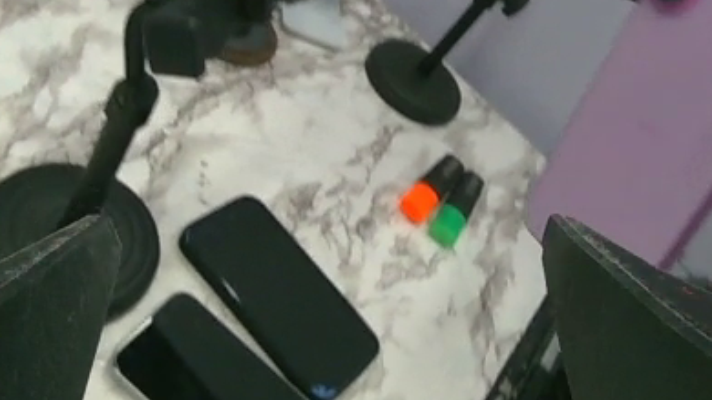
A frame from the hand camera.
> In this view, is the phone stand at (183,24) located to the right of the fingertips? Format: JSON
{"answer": false}
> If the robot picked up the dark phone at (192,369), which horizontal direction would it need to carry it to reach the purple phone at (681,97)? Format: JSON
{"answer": "right"}
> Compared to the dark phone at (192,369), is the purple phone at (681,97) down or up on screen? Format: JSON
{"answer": "up"}
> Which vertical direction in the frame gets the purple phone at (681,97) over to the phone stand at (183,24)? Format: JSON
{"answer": "up"}
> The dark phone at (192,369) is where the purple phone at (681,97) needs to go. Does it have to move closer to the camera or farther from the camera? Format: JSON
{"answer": "farther"}
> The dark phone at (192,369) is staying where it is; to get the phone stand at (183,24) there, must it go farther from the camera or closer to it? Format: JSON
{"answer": "farther"}
